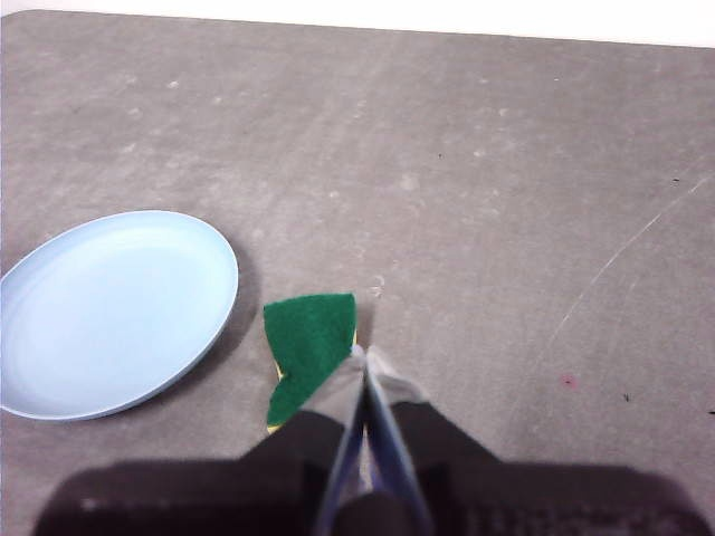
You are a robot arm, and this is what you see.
Question: Could you estimate how far the sponge located at (308,348) is from the camera in millimeters?
Answer: 341

Question: how far is the plate located at (113,310) from point (434,488) in real life
Measure in millimeters.
Answer: 402

Question: Say how far the sponge located at (308,348) is from point (685,116). Measure in millimeters.
Answer: 491

Question: Compute the depth of the plate located at (113,310) in camera coordinates. Measure in millimeters.
Answer: 406

Question: Identify the one closer to the camera: point (685,116) or point (127,79).
Answer: point (685,116)

Question: Measure the straight-line distance from point (2,356) to point (392,264). Measure in millimeters.
Answer: 306

Question: Is point (5,217) at less than 300 mm from the camera?
Answer: no

